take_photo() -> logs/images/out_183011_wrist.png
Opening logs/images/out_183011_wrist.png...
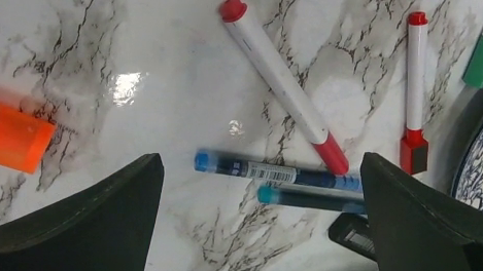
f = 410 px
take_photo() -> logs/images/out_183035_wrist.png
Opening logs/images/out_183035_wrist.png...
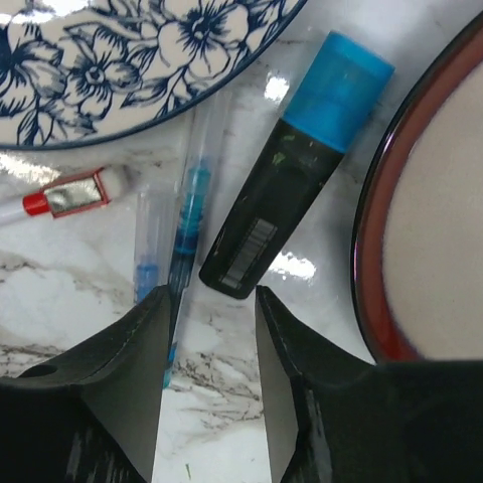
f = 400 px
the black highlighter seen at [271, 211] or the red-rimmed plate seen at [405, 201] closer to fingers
the black highlighter

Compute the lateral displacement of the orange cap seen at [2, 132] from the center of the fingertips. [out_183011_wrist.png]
10.9 cm to the left

